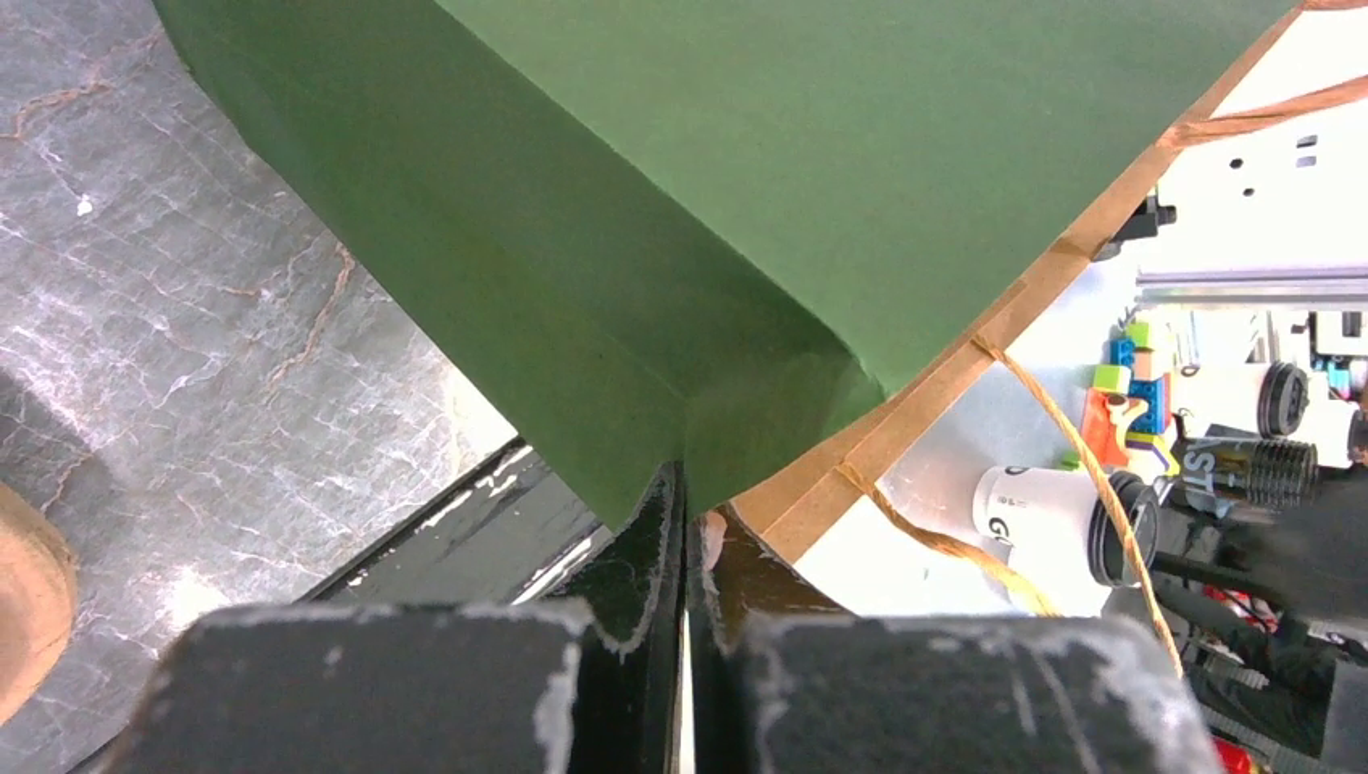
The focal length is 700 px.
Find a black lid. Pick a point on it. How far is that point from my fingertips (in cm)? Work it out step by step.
Where the fingertips would meet: at (686, 476), depth ≈ 14.9 cm
Black lid: at (1284, 395), depth ≈ 78.2 cm
Forward = object depth - fingertip depth = 78.2 - 14.9 = 63.3 cm
Right of the fingertips ≈ 67.0 cm
Down from the fingertips ≈ -1.1 cm
Total distance = √(forward² + right² + down²) = √(63.3² + 67.0² + (-1.1)²) = 92.2 cm
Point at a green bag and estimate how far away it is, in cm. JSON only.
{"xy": [691, 205], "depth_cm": 9.1}
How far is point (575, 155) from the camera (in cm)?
10.1
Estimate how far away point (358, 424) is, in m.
0.294
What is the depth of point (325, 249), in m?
0.279
